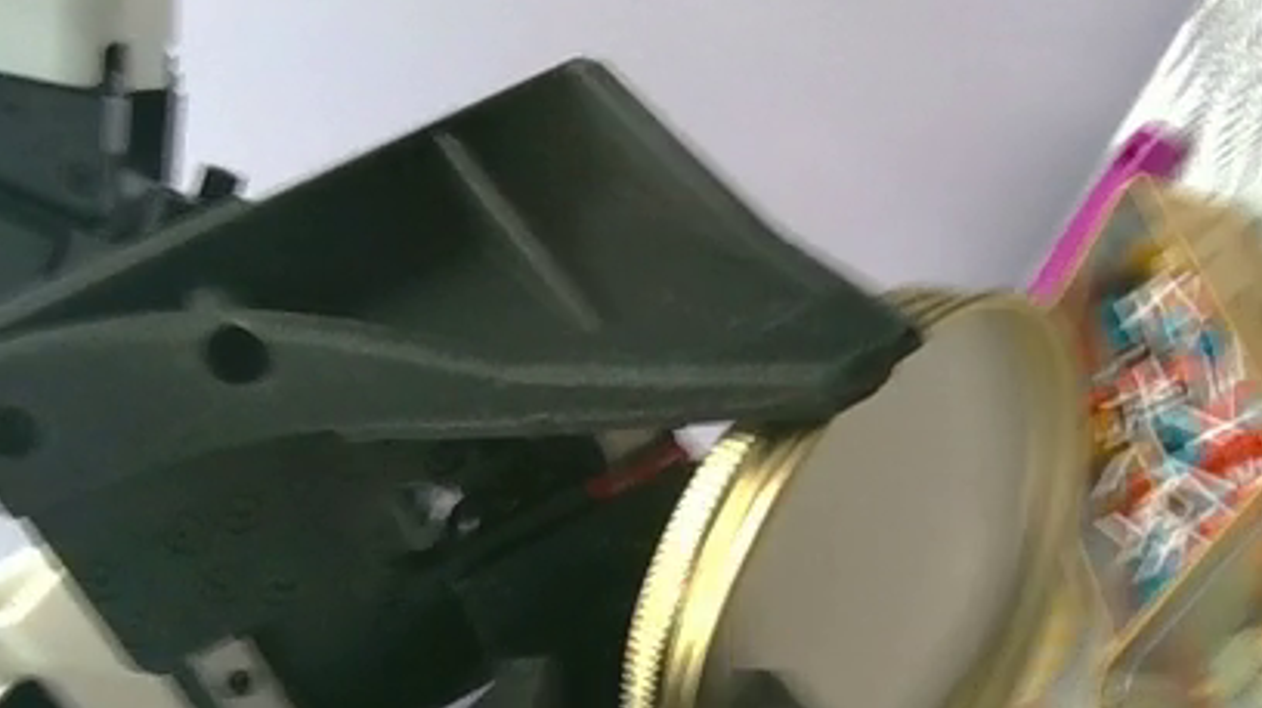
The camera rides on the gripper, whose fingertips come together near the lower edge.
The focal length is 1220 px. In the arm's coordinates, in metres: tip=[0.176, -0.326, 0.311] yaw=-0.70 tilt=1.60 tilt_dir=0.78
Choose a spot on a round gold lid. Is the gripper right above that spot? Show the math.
Round gold lid: at (876, 558)
Going straight down, the gripper lands: right of the image
Offset right in the image: about 0.009 m (measured in the arm's xy plane; from this camera angle, the point appears left of the landing spot)
Offset up in the image: about 0.022 m
Image right, in the arm's axes = (cos(yaw), sin(yaw)) = (cos(-0.70), sin(-0.70)) = (0.765, -0.644)
Image up, in the arm's axes = (-sin(yaw), cos(yaw)) = (0.644, 0.765)
Move = offset right * image right + offset up * image up = 0.009 * (0.765, -0.644) + 0.022 * (0.644, 0.765) = (0.021, 0.011) m
New position = tip + move = (0.176, -0.326) + (0.021, 0.011) = (0.197, -0.315) m
Length of the move = sqrt(0.021^2 + 0.011^2) = 0.024 m
Lined up (within 0.02 m)? 0.024 >= 0.02, so no
